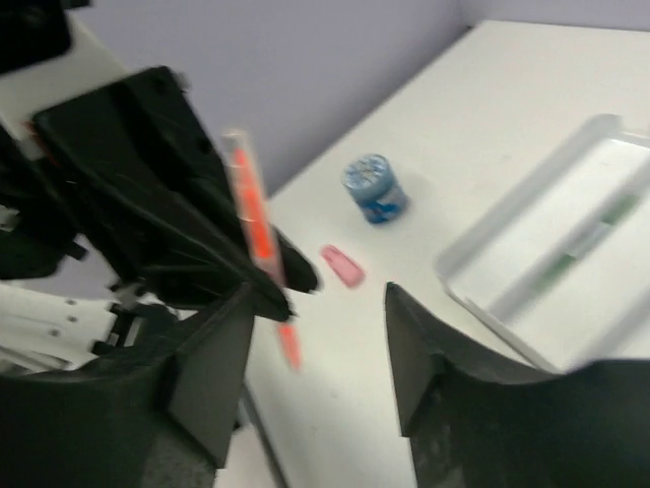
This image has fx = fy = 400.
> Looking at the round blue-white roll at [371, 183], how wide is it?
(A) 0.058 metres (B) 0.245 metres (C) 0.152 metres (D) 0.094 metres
A
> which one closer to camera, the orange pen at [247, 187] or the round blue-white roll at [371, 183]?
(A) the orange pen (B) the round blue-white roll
A
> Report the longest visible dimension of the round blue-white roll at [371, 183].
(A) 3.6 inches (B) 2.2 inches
A
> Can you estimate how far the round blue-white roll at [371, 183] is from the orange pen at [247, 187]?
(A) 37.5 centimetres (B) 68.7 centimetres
A
